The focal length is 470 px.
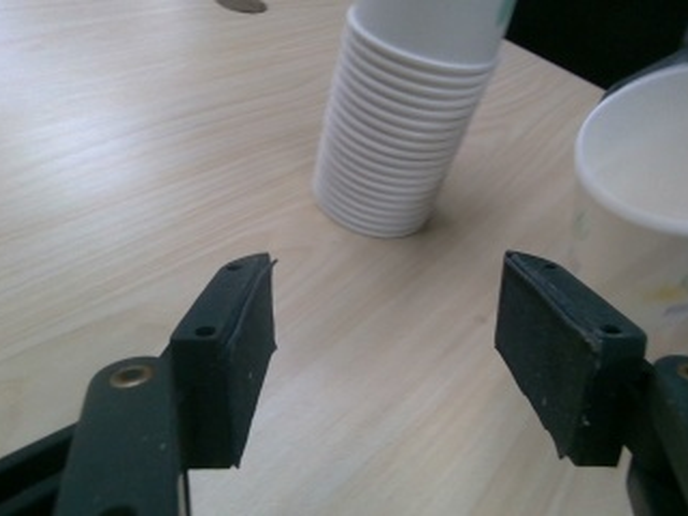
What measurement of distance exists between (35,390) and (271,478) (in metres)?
0.092

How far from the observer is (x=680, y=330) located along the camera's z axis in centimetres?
26.4

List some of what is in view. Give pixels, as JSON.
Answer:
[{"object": "held cup", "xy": [680, 151]}]

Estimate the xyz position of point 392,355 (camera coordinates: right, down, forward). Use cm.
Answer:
(2.2, 4.4, 21.1)

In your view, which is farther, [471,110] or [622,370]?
[471,110]

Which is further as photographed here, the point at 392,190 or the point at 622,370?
the point at 392,190

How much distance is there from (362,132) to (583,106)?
13.30 inches

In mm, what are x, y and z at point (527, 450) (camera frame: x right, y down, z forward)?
(76, 80, 193)

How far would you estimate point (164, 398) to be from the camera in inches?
2.54

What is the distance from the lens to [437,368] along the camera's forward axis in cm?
21.2

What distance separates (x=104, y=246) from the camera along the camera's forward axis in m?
0.219

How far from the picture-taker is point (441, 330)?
0.746 feet

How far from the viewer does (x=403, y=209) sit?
0.251m

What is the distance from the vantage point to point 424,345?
219mm

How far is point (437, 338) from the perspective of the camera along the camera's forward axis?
0.734ft

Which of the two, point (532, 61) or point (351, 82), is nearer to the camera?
point (351, 82)

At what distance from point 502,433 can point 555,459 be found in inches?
0.94

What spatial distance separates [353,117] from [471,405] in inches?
5.59
